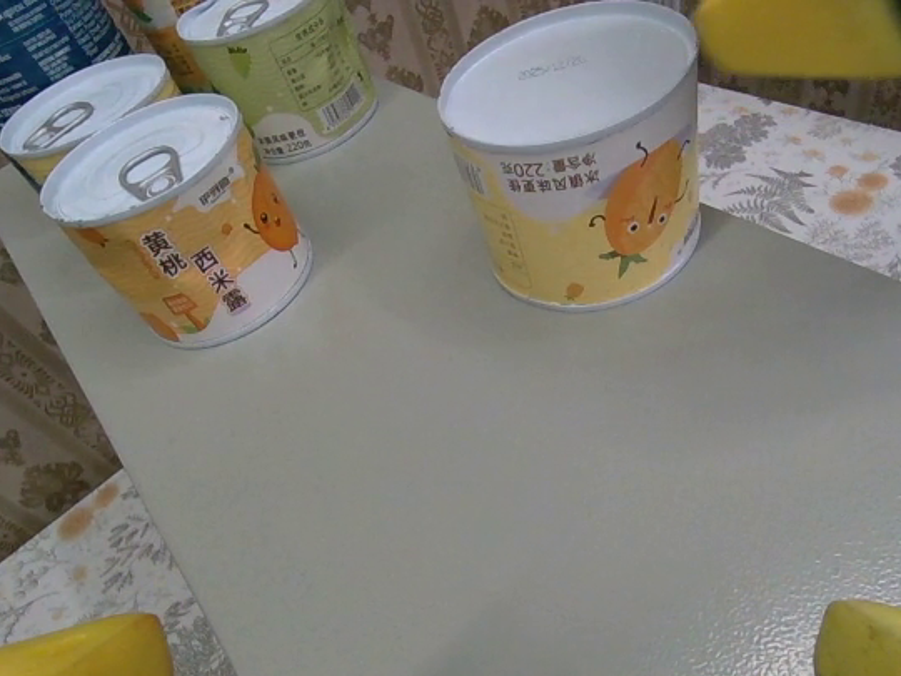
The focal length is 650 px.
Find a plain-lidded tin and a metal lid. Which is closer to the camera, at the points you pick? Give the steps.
Plain-lidded tin: at (568, 112), depth ≈ 17.4 cm
Metal lid: at (100, 92), depth ≈ 27.5 cm
Comparison: 17.4 < 27.5
Answer: plain-lidded tin
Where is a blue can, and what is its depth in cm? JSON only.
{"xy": [4, 50], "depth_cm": 27.9}
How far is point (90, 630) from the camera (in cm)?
8.4
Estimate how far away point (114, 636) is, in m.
0.084
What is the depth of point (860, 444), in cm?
16.1
